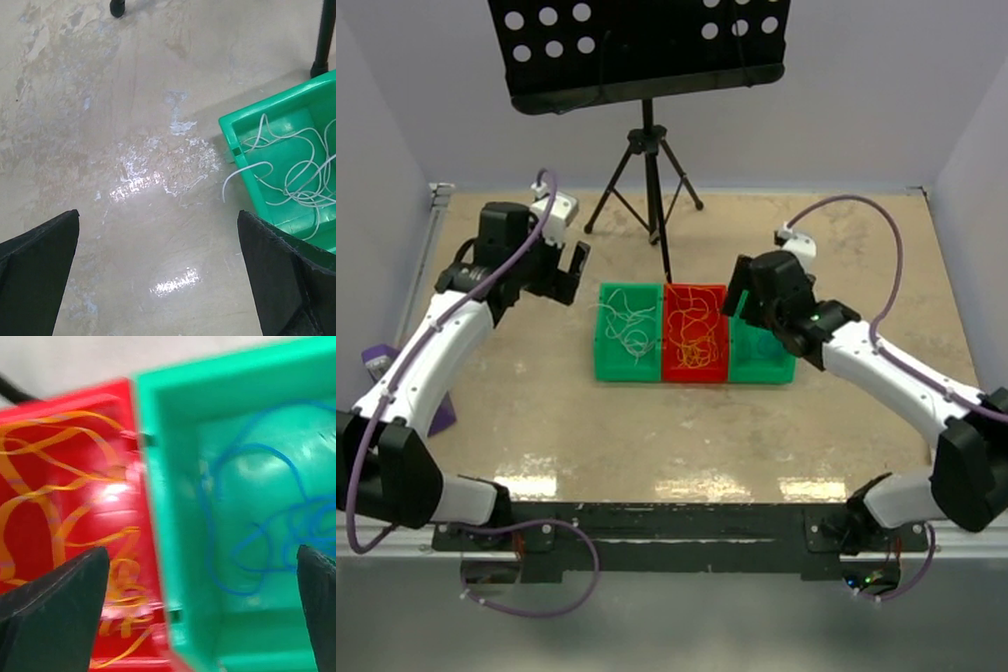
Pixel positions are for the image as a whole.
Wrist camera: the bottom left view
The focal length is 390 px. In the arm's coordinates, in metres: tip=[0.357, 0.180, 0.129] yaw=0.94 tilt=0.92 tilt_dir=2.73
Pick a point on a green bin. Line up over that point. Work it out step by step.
Green bin: pixel (162, 514)
Going straight down, the gripper lands at: (249, 537)
Error right in the picture ≈ -0.031 m
Error up in the picture ≈ 0.016 m
Picture right, in the arm's axes = (cos(yaw), sin(yaw)) = (cos(0.94), sin(0.94)) = (0.590, 0.808)
Picture up, in the arm's axes = (-sin(yaw), cos(yaw)) = (-0.808, 0.590)
Move = error right × picture right + error up × picture up = -0.031 × (0.590, 0.808) + 0.016 × (-0.808, 0.590) = (-0.031, -0.016) m
Goal = tip + move = (0.357, 0.180) + (-0.031, -0.016) = (0.326, 0.164) m
Distance to move = √((-0.031)² + (-0.016)²) = 0.035 m
Already lined up (within 0.02 m)? 0.035 ≥ 0.02, so no
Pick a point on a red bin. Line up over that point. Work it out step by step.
Red bin: pixel (59, 400)
Going straight down, the gripper lands at: (249, 537)
Error right in the picture ≈ -0.089 m
Error up in the picture ≈ 0.076 m
Picture right, in the arm's axes = (cos(yaw), sin(yaw)) = (cos(0.94), sin(0.94)) = (0.590, 0.808)
Picture up, in the arm's axes = (-sin(yaw), cos(yaw)) = (-0.808, 0.590)
Move = error right × picture right + error up × picture up = -0.089 × (0.590, 0.808) + 0.076 × (-0.808, 0.590) = (-0.114, -0.027) m
Goal = tip + move = (0.357, 0.180) + (-0.114, -0.027) = (0.243, 0.153) m
Distance to move = √((-0.114)² + (-0.027)²) = 0.117 m
Already lined up (within 0.02 m)? 0.117 ≥ 0.02, so no
